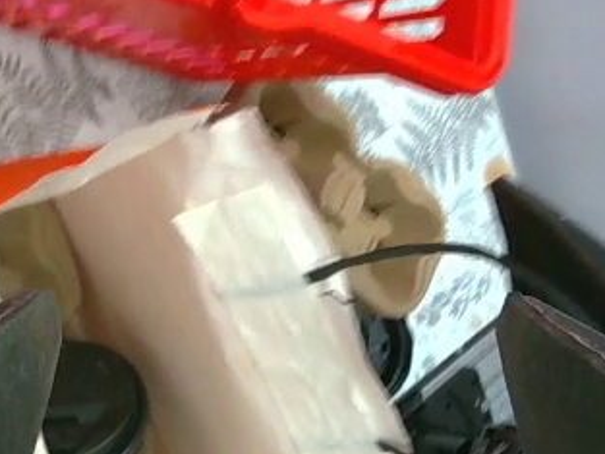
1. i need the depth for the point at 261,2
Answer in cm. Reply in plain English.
Its depth is about 27.2 centimeters.
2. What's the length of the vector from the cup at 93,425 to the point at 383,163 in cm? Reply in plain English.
Straight line: 28.6 centimeters.
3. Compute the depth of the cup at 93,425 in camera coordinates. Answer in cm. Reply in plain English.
About 37.1 centimeters from the camera.
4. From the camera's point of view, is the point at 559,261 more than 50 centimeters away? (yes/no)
no
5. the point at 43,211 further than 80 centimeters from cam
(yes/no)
no
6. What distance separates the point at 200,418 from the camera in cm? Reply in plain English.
Its depth is about 38.5 centimeters.
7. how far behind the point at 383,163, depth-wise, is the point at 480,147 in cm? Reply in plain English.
17.1 centimeters, approximately.
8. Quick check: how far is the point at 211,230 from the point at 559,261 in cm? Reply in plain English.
That's roughly 14.3 centimeters.
